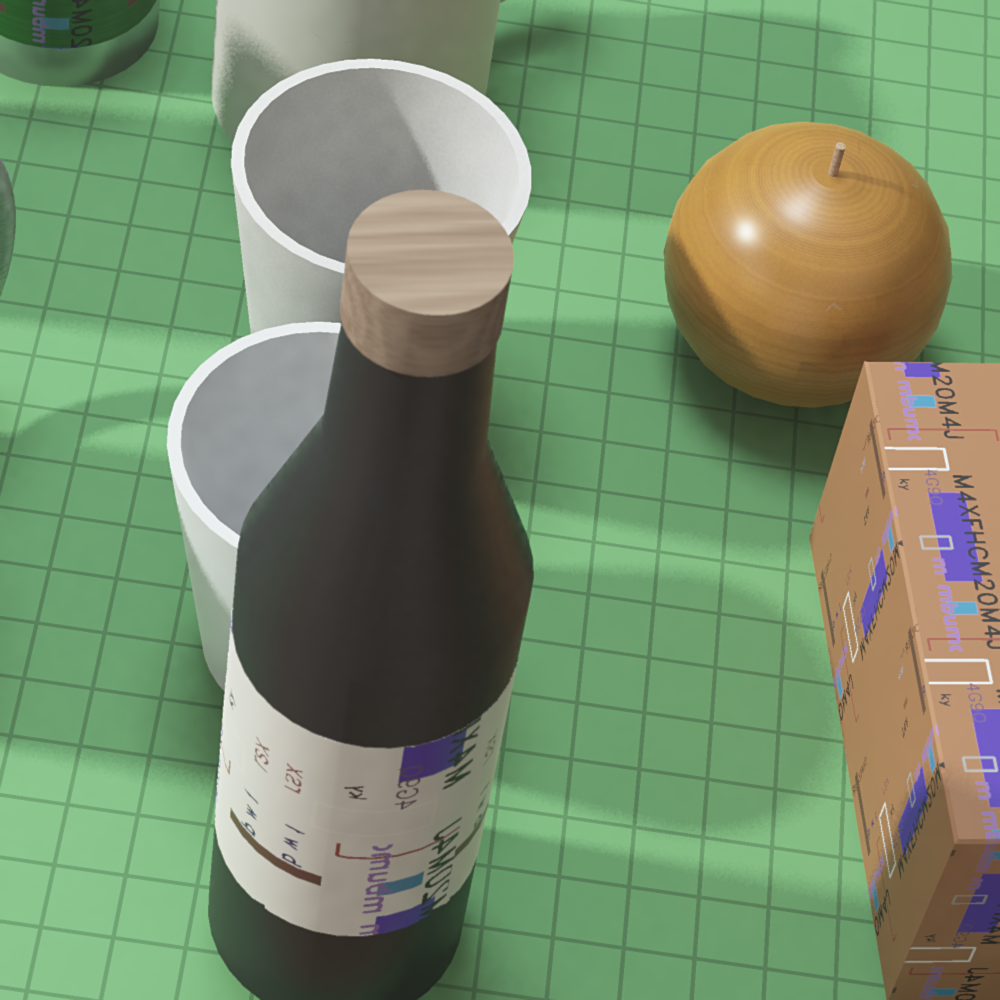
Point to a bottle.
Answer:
[375,632]

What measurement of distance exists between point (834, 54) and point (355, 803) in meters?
0.371

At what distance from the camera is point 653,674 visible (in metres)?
0.811

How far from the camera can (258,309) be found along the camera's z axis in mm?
805

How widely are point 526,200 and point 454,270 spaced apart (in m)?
0.214

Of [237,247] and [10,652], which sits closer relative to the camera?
[10,652]

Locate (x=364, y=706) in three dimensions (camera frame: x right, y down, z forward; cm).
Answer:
(-2.7, 4.1, 63.9)

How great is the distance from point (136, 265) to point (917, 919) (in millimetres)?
287

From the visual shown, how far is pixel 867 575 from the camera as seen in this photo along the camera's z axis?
2.562 ft

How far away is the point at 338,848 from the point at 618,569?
6.74 inches

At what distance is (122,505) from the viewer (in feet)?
2.703

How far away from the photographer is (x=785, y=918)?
77.1 cm

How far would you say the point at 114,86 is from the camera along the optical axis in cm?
91.4

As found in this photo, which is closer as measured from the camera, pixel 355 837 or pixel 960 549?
pixel 355 837

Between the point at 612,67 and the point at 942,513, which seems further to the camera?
the point at 612,67

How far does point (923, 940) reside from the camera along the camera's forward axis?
73.7cm

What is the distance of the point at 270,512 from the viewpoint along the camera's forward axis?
63.4 centimetres

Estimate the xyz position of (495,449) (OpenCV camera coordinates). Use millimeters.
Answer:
(-1, -13, 849)
